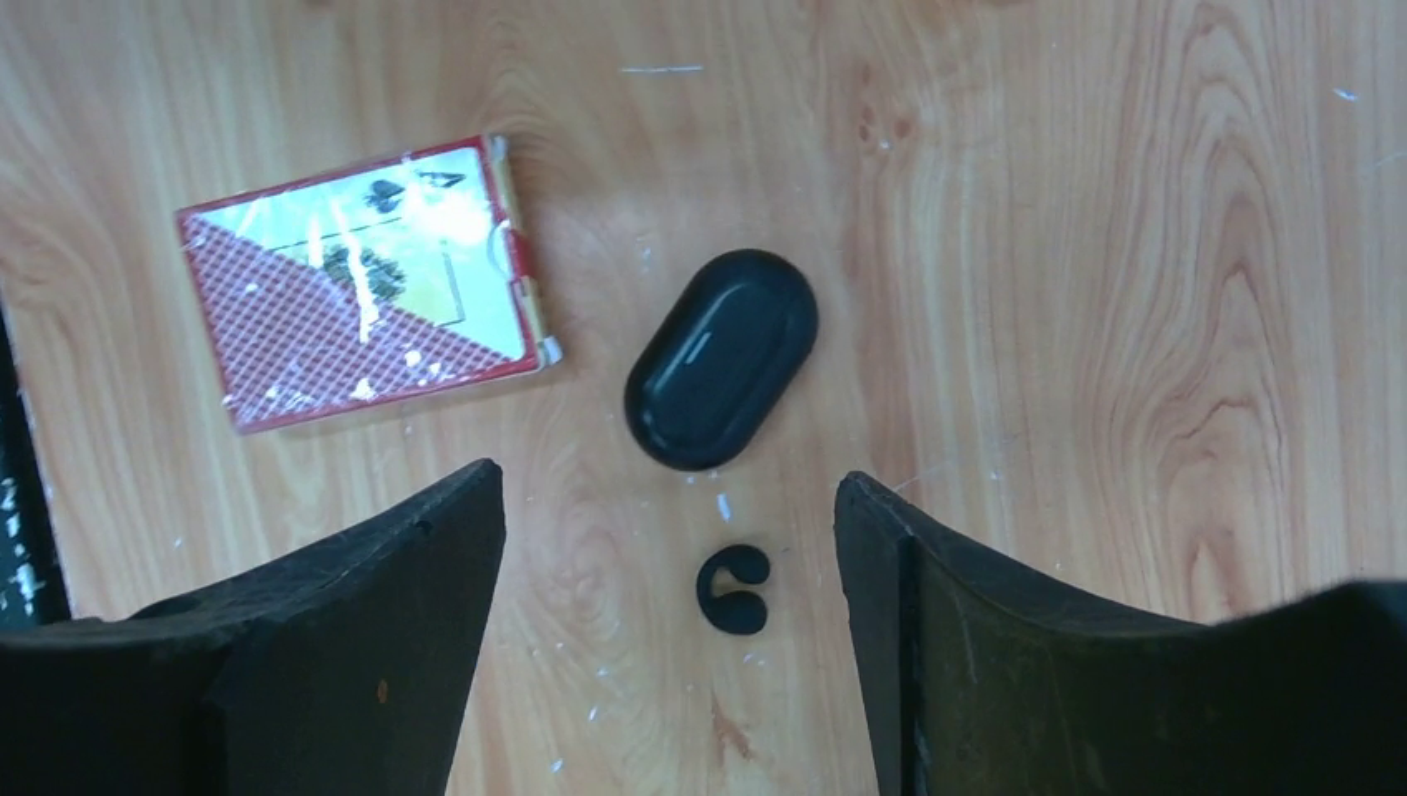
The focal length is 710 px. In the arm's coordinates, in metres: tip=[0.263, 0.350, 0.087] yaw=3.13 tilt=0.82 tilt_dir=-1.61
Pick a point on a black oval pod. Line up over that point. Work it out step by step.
Black oval pod: pixel (715, 368)
Spot straight below the gripper: (672, 449)
Offset right in the picture ≈ 0.012 m
Offset up in the picture ≈ 0.023 m
Picture right, in the arm's axes = (cos(yaw), sin(yaw)) = (cos(3.13), sin(3.13)) = (-1.000, 0.012)
Picture up, in the arm's axes = (-sin(yaw), cos(yaw)) = (-0.012, -1.000)
Move = offset right × picture right + offset up × picture up = 0.012 × (-1.000, 0.012) + 0.023 × (-0.012, -1.000) = (-0.012, -0.023) m
Target = tip + move = (0.263, 0.350) + (-0.012, -0.023) = (0.251, 0.327) m
Length of the move = √((-0.012)² + (-0.023)²) = 0.026 m
Lined up before the move (within 0.02 m)? 0.026 ≥ 0.02, so no
